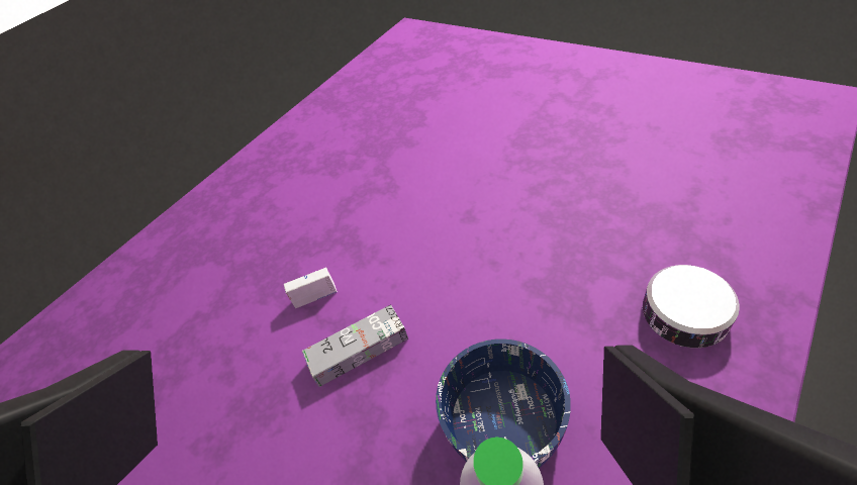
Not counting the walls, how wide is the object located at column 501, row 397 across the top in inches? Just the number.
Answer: 4
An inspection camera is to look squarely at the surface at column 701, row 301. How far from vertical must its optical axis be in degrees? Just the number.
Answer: 0
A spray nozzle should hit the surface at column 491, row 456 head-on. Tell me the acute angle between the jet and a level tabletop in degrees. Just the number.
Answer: 90
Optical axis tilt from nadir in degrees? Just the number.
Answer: 42
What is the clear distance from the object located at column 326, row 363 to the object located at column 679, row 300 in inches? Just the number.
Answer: 10
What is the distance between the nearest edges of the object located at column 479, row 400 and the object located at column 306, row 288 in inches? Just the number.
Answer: 8
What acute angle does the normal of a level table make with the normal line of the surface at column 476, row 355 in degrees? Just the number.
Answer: 85
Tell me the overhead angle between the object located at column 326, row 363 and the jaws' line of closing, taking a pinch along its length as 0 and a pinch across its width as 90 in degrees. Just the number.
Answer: 27
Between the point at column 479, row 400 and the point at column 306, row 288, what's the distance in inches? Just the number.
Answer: 10
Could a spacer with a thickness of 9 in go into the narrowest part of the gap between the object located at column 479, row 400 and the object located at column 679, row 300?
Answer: no
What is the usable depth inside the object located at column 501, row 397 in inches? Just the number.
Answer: 2
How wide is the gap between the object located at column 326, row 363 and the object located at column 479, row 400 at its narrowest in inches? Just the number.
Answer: 3
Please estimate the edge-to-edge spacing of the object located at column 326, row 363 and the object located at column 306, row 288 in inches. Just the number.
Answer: 3
